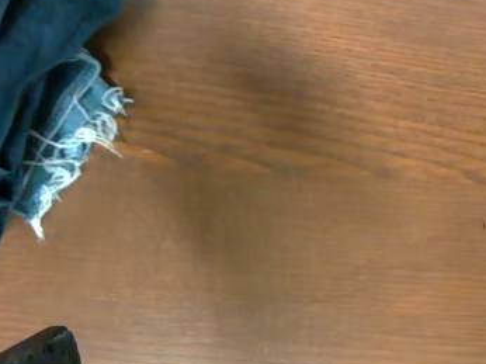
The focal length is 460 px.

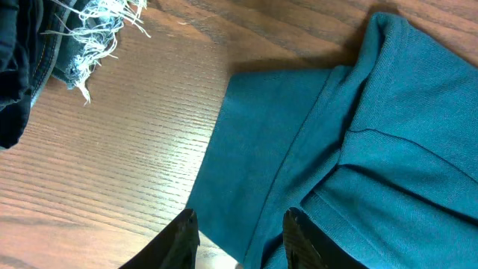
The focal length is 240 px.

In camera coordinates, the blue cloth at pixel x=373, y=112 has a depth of 7 inches.
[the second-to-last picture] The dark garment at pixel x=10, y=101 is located 10 inches from the end effector's fingertips.
